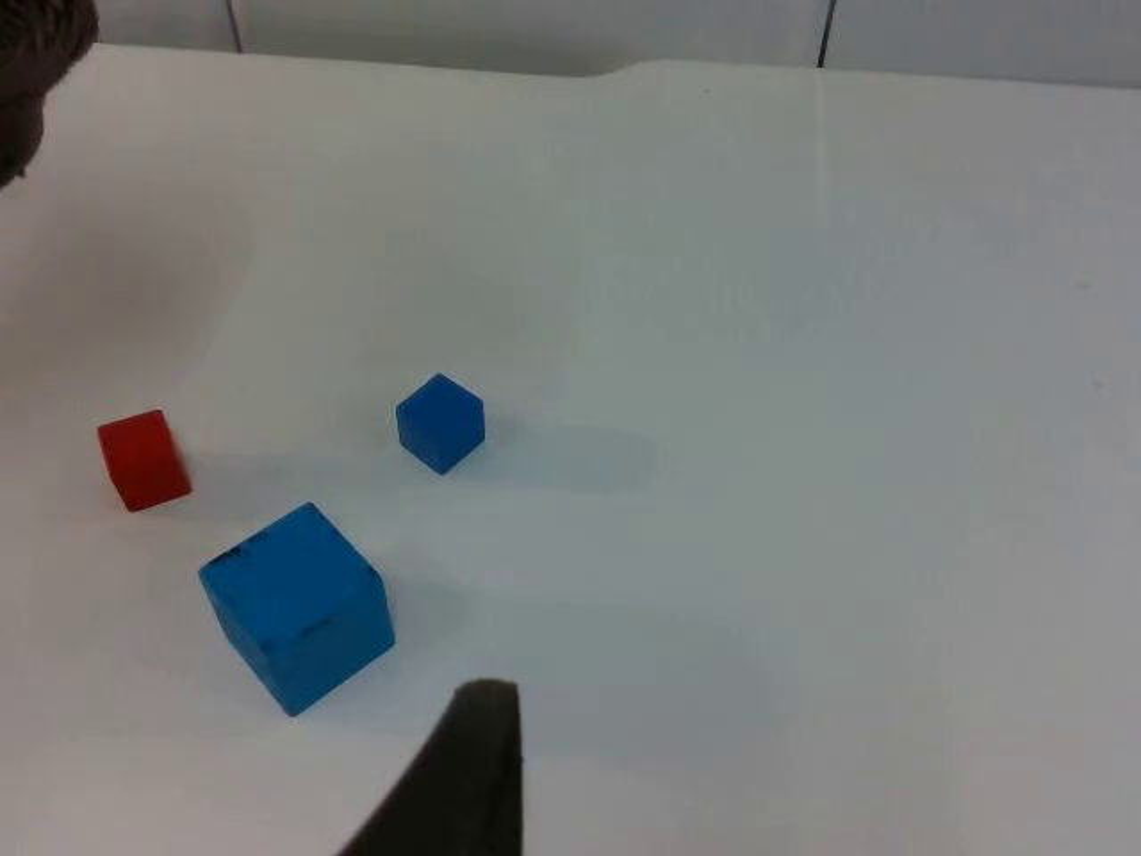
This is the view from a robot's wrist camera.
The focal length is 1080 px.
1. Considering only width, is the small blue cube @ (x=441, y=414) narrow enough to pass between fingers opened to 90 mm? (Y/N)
Y
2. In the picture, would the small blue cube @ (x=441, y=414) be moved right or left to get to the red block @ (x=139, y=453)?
left
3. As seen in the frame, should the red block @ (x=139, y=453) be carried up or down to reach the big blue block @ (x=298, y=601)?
down
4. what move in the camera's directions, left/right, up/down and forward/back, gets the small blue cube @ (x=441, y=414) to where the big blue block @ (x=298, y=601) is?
left: 41 mm, down: 72 mm, back: 89 mm
